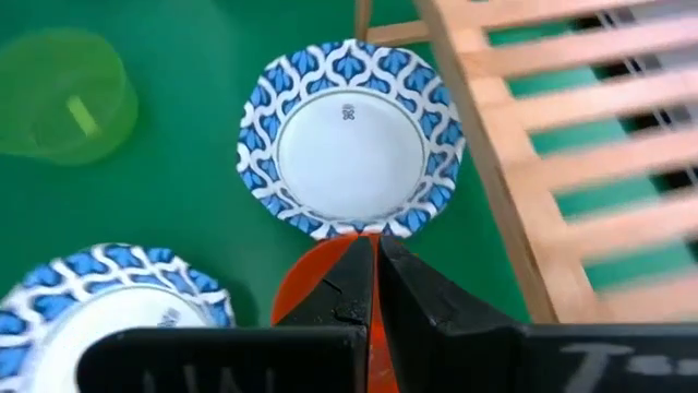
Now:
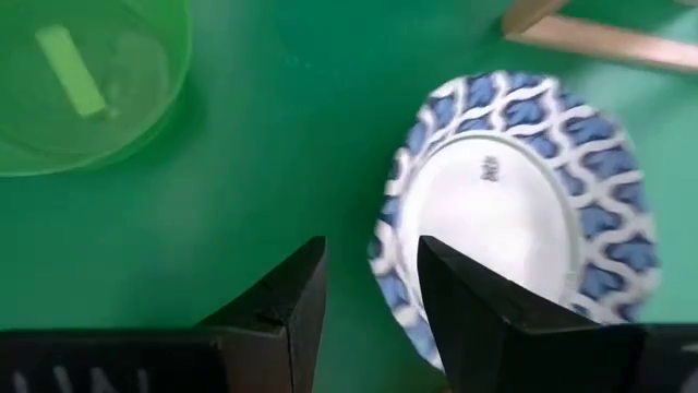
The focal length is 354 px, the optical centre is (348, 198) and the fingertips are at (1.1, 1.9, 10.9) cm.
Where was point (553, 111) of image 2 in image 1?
[366, 59]
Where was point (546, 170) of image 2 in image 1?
[392, 102]
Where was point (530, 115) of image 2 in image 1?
[355, 66]
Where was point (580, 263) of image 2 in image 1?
[427, 156]
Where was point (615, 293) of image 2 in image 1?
[441, 164]
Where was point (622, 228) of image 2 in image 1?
[441, 120]
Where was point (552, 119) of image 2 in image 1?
[369, 64]
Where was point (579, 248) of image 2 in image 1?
[425, 147]
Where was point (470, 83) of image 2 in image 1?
[291, 56]
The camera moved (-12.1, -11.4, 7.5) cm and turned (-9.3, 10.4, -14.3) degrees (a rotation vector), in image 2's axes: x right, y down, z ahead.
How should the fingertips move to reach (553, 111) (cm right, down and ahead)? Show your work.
Match in image 1: (366, 59)
Lens distortion: small
Without the rotation = (366, 59) rotated by (9.3, -10.4, 14.3) degrees = (345, -10)
Parallax in x = 345 - 553 = -208 px
Pixels from centre = 345 - 348 = -3 px
Depth = (focal length × move right - pixels from centre × move ahead) / parallax = (354 × (-12.1) - (-3) × 7.5) / (-208) = (-4283.4 - (-22.5)) / (-208) = -4260.9 / (-208) = 20.5 cm
Right of the camera = (x - centre x) × depth / focal length = (553 - 348) × 20.5 / 354 = 11.9 cm
Down from the camera = (y - centre y) × depth / focal length = (111 - 198) × 20.5 / 354 = -5.0 cm
Offset = (right, down, depth) - fingertips = (11.9, -5.0, 20.5) - (1.1, 1.9, 10.9) = (10.8, -6.9, 9.6) cm
Between the fingers? no
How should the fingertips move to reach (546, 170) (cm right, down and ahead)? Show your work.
Match in image 1: (392, 102)
Lens distortion: small
Without the rotation = (392, 102) rotated by (9.3, -10.4, 14.3) degrees = (359, 46)
Parallax in x = 359 - 546 = -187 px
Pixels from centre = 359 - 348 = 11 px
Depth = (focal length × move right - pixels from centre × move ahead) / parallax = (354 × (-12.1) - 11 × 7.5) / (-187) = (-4283.4 - 82.5) / (-187) = -4365.9 / (-187) = 23.3 cm
Right of the camera ≈ 13.2 cm
Down from the camera ≈ -1.8 cm
Offset = (right, down, depth) - fingertips = (13.2, -1.8, 23.3) - (1.1, 1.9, 10.9) = (12.1, -3.7, 12.4) cm
Between the fingers? no
